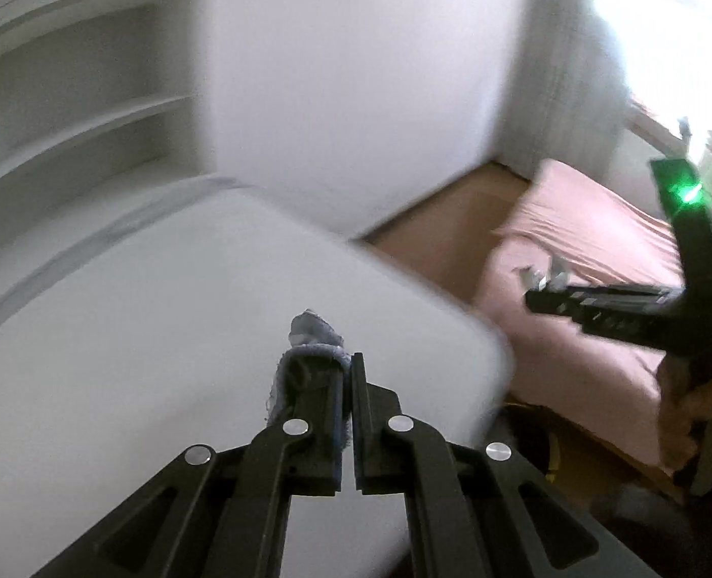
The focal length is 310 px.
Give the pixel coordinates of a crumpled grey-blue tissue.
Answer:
[308, 352]

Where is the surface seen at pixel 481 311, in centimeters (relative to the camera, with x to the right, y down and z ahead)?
(28.0, 5.0, 65.7)

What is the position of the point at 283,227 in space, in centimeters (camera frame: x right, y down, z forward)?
(-7.6, -6.5, 31.7)

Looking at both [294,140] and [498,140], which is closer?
[294,140]

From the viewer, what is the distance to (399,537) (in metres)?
0.135

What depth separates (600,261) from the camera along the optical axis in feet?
2.884

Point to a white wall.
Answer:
(356, 86)

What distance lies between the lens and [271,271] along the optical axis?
27.0cm

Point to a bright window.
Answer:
(670, 36)

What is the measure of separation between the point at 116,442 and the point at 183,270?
0.165 m

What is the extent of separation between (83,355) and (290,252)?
21.3 cm

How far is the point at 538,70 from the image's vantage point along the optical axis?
1.897 meters

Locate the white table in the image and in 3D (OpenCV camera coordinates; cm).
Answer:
(139, 365), at (-15.8, 5.6, 18.3)

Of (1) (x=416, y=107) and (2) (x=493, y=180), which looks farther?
(2) (x=493, y=180)

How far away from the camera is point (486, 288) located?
0.687 m

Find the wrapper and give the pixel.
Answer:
(541, 276)

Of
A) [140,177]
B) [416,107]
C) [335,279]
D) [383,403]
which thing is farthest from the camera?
[416,107]

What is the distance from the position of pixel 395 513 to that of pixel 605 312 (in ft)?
0.524

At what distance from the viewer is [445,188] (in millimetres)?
2053

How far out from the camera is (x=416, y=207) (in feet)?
5.820

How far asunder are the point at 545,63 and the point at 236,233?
3.056 metres

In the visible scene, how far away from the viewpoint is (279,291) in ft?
0.835
